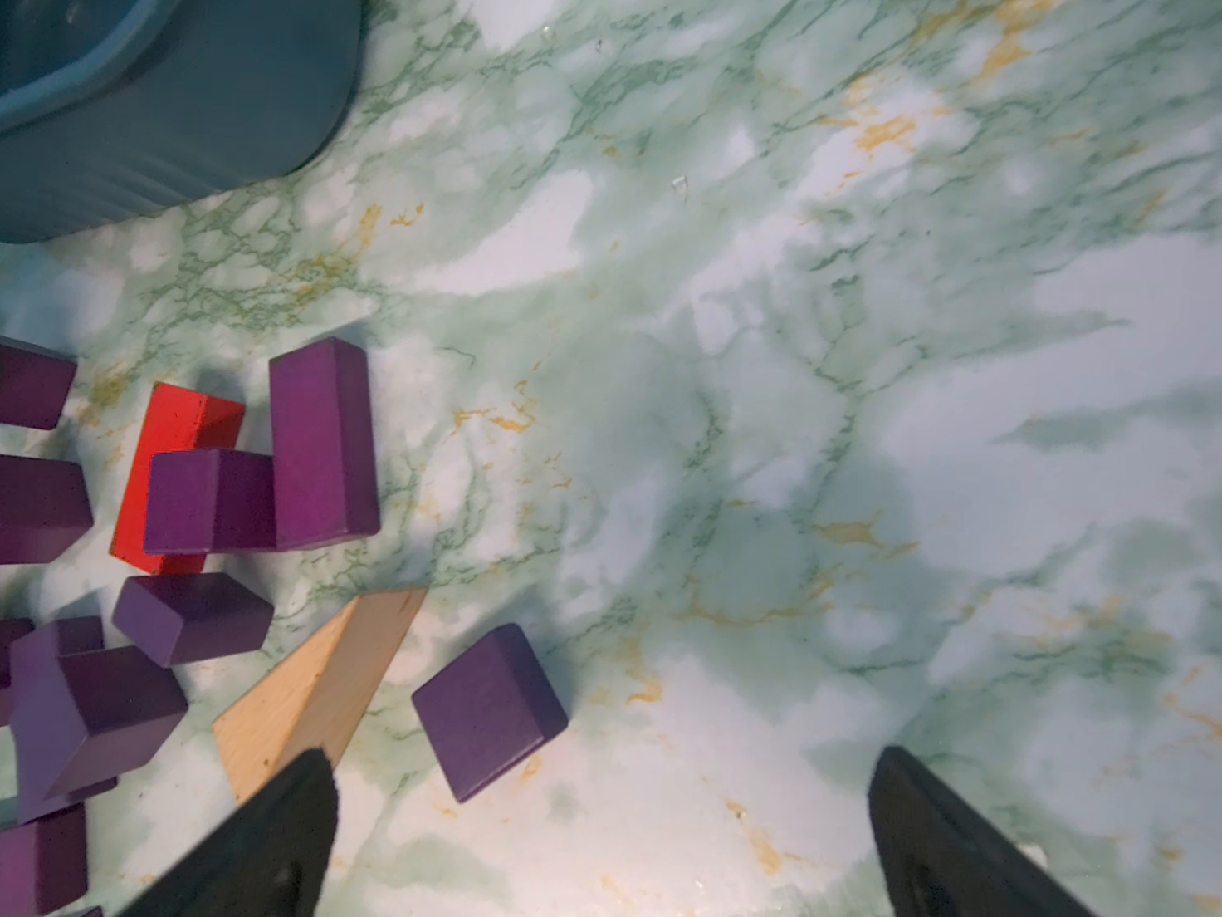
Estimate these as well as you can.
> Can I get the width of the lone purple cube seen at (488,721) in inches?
1.3
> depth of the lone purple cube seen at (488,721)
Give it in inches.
5.5
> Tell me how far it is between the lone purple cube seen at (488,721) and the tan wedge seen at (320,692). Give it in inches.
1.8
